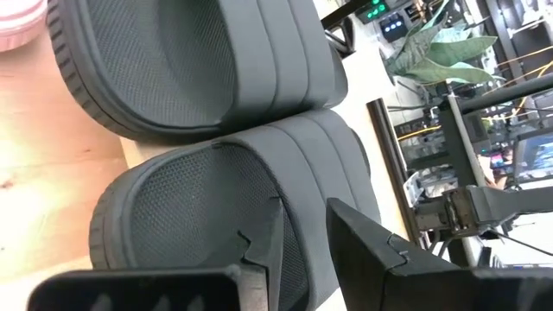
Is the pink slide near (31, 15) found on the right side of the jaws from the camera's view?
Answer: No.
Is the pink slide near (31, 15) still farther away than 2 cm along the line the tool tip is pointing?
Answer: Yes.
